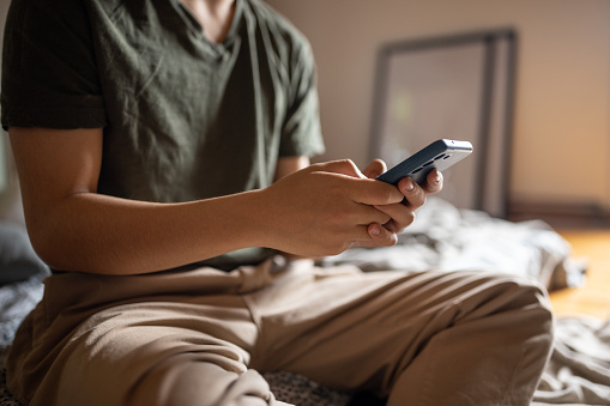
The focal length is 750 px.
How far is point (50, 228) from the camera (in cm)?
98.1
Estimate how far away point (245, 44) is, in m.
1.227
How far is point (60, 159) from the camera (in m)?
0.995
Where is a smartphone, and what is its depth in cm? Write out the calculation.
Pixel: (428, 161)
Edge pixels: (379, 180), (471, 144)
Span in the image = √((471 − 379)² + (180 − 144)²) = 99 px
Actual span ≈ 12.3 cm
Distance from the camera = focal length × actual span ÷ span in the image = 750 × 12.3 ÷ 99 = 93.2 cm
